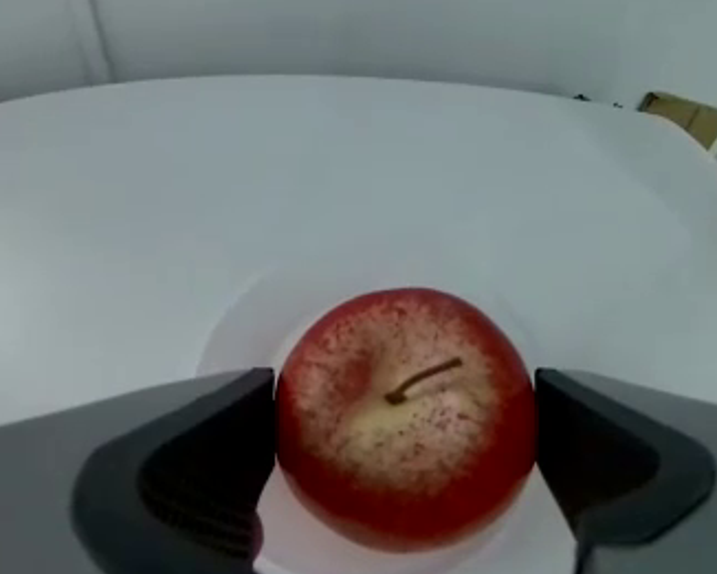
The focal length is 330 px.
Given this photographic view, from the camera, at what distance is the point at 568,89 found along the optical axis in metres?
0.463

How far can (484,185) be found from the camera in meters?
0.224

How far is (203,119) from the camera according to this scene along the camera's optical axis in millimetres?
237

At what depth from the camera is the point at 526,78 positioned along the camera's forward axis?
17.10 inches

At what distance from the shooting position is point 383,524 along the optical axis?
81 mm

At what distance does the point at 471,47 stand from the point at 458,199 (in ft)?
1.107

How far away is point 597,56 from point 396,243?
0.592m

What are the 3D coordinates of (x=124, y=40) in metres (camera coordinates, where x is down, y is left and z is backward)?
(-0.269, 0.288, -0.286)

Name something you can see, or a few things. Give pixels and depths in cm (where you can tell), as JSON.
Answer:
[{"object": "red apple", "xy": [410, 418], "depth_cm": 8.4}, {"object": "clear round plate", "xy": [240, 330]}]

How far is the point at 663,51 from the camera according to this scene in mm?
400

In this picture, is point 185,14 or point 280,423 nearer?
point 280,423

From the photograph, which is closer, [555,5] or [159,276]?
[159,276]

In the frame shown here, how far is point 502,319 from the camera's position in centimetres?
17.3

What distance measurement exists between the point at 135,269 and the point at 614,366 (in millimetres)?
277

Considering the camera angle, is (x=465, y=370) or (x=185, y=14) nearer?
(x=465, y=370)

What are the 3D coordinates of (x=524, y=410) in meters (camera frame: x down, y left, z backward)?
(0.037, -0.046, -0.087)

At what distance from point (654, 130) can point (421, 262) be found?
0.430 metres

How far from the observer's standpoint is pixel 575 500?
7.5cm
